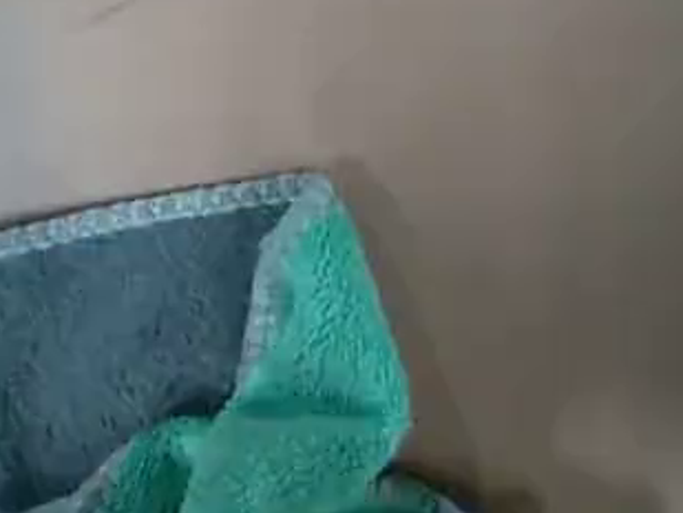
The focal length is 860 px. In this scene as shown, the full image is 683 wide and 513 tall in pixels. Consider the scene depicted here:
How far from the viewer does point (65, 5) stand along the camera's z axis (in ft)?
0.458

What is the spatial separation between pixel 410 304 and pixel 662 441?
5.4 centimetres

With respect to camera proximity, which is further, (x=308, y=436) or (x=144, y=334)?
(x=144, y=334)

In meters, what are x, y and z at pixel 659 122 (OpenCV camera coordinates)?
(0.051, -0.022, 0.141)

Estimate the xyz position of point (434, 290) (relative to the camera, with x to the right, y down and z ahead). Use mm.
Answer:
(16, 6, 154)

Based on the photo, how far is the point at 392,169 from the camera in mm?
146

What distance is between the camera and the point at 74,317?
151 mm

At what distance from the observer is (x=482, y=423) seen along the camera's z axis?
16.2 centimetres

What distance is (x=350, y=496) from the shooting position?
5.22 inches

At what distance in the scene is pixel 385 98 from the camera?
5.60 inches

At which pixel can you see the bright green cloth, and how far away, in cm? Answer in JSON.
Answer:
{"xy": [295, 432], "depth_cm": 12.8}

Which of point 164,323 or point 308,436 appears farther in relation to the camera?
point 164,323

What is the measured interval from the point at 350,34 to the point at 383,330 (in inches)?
1.90

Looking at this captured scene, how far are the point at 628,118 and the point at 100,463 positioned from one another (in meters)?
0.112

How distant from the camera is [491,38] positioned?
0.138 metres

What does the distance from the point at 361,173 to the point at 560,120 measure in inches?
1.33

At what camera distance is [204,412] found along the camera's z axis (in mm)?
154
